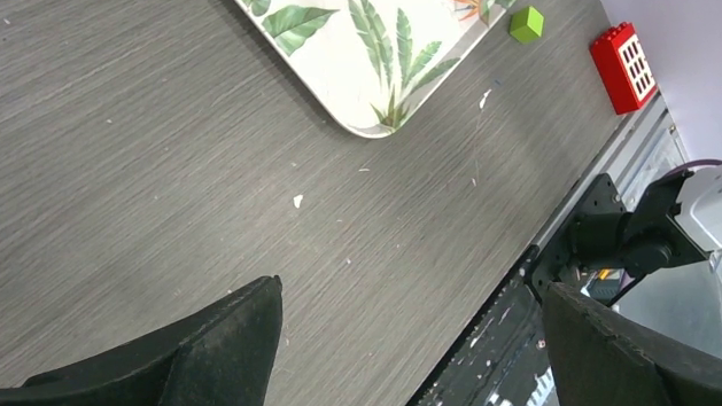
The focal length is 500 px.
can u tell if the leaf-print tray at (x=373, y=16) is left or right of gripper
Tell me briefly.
Left, no doubt.
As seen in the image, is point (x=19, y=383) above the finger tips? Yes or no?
No.
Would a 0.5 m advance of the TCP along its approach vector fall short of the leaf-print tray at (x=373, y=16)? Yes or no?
no
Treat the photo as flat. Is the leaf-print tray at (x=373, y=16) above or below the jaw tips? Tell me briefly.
In the photo, the leaf-print tray at (x=373, y=16) is above the jaw tips.
